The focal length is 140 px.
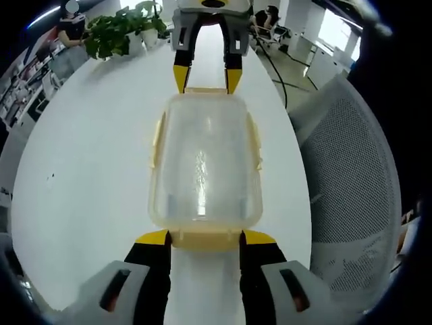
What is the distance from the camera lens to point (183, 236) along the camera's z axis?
0.11 meters

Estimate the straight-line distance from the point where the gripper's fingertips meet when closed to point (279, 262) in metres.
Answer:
0.08

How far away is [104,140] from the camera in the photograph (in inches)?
9.51

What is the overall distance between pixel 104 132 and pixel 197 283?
0.34 meters

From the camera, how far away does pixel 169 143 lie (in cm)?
20.5

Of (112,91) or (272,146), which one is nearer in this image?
(272,146)

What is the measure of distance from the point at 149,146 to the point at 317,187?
0.34 meters

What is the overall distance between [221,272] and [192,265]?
42 mm

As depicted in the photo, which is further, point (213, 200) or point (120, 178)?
point (120, 178)

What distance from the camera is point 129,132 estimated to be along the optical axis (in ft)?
0.82

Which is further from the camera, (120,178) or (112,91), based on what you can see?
(112,91)

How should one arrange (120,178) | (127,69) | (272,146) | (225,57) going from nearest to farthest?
(225,57) < (120,178) < (272,146) < (127,69)

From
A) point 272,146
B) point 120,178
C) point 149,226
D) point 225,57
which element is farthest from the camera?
point 272,146

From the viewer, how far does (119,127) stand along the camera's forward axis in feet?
0.84

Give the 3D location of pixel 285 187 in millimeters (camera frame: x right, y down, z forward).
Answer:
(123, 40, 217)

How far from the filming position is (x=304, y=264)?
15.9cm

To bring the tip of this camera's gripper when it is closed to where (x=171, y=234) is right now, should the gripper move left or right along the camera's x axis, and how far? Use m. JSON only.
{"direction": "left", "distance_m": 0.032}

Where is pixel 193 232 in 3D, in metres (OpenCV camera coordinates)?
(-0.016, 0.057, 0.109)

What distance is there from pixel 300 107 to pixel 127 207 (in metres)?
0.41

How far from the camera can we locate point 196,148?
207 mm

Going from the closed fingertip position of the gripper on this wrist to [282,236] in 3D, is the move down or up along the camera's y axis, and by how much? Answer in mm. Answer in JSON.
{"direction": "down", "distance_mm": 62}

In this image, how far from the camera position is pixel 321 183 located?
225 millimetres

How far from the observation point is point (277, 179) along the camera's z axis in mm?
223

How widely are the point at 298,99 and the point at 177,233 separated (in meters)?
2.02

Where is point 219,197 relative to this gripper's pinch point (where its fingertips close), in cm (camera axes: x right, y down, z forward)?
(1.1, -0.6, 6.0)

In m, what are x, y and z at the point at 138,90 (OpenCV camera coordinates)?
(-0.200, -0.198, 0.311)

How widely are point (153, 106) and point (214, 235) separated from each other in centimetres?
28.9
